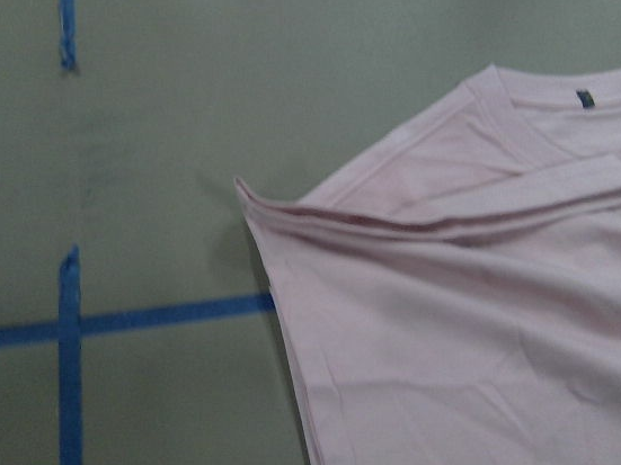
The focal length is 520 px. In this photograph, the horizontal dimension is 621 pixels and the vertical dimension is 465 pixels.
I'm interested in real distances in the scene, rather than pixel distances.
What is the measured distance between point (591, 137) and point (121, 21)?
284 millimetres

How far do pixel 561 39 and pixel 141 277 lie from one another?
0.951ft

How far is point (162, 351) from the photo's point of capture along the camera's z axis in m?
0.252

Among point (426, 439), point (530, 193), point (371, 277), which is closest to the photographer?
point (426, 439)

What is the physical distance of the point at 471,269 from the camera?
275mm

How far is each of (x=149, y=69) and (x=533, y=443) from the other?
0.921 ft

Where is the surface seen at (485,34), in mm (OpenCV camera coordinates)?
(109, -124, 324)

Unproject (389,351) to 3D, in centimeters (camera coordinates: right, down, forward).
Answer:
(3.9, 5.9, 25.8)

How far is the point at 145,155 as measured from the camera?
281 mm

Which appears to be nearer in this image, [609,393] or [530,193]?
[609,393]

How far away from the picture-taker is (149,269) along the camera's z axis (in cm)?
26.3

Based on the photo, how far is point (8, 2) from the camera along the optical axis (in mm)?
303

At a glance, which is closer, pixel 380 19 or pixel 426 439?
pixel 426 439

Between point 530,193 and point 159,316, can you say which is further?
point 530,193

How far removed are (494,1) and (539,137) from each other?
0.099 meters

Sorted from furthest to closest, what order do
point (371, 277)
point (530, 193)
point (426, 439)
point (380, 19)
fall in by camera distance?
point (380, 19) → point (530, 193) → point (371, 277) → point (426, 439)

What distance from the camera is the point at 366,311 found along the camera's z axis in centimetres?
26.4

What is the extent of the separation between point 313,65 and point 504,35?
0.405 ft

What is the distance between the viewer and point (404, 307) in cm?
26.6

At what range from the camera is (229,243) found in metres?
0.270

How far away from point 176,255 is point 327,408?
106 mm

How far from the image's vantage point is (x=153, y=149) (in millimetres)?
283

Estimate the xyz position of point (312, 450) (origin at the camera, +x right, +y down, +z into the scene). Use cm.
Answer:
(0.1, 10.1, 24.3)
